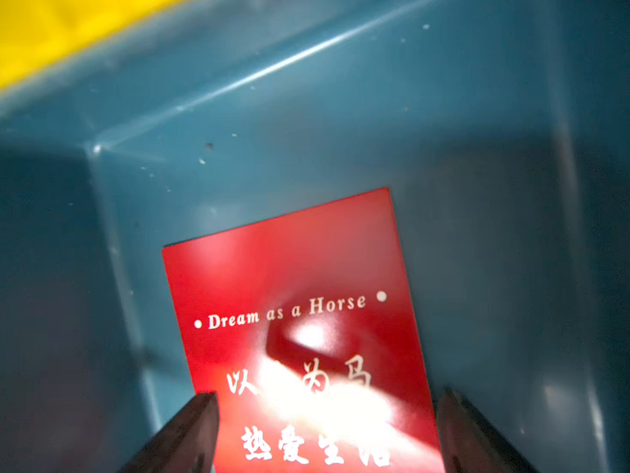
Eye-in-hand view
Quick one: fingertip distance to the pulled-out drawer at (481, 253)?
Close to 6.8 centimeters.

Need to align with the postcard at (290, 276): what's my horizontal and vertical correction?
About 1.5 centimeters left and 2.7 centimeters up.

Project the fingertip-to-postcard vector onto the approach axis: how long is it?
I'd say 3.2 centimeters.

